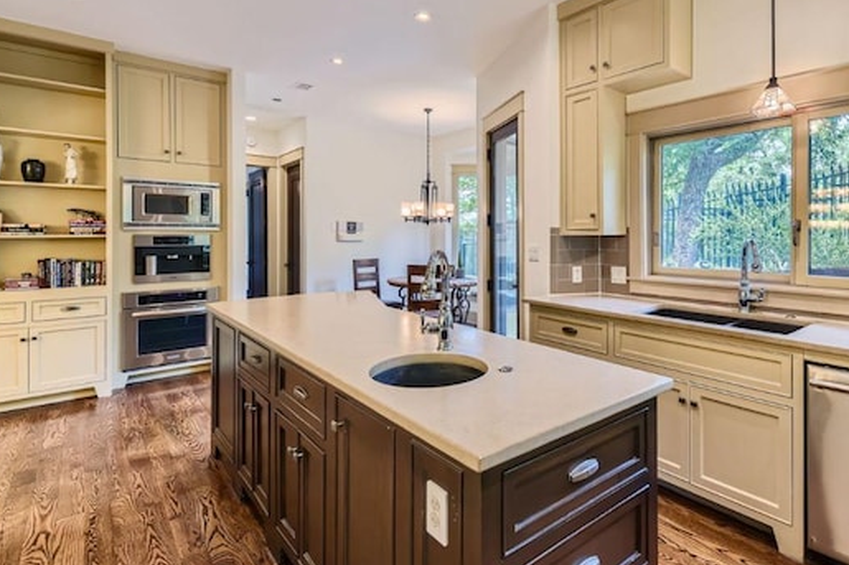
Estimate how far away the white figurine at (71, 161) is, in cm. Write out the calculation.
Endpoints: (71, 143), (71, 184)
True span ~ 33.6 cm
Span in pixels = 184 - 143 = 41 px
Focal length ~ 480 px
Depth = focal length * true span / span in pixels = 480 * 33.6 / 41 = 393.4 cm
